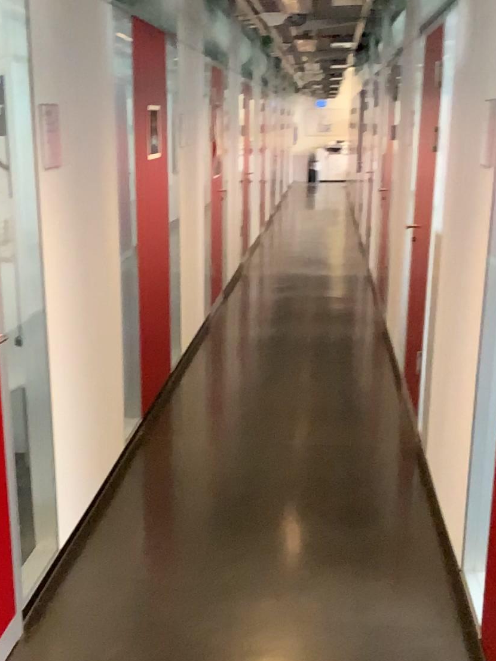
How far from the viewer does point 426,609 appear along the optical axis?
3325mm

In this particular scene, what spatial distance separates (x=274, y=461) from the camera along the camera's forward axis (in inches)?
191

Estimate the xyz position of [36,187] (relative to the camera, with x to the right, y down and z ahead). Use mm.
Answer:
(-746, -502, 3399)

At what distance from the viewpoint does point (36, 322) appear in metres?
3.18

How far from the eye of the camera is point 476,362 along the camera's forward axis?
323cm

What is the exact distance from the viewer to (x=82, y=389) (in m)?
3.97

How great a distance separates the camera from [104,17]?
158 inches

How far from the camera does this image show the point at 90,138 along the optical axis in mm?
3966

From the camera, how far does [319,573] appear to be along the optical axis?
11.8 ft

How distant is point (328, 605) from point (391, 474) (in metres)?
1.40

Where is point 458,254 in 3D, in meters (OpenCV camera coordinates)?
(0.76, -0.27, 3.54)

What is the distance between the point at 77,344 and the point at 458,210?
1589 mm

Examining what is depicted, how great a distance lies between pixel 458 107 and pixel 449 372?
0.95 m

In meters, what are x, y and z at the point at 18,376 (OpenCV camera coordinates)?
(-0.75, 0.15, 3.11)

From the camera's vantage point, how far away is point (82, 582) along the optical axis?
11.4 feet
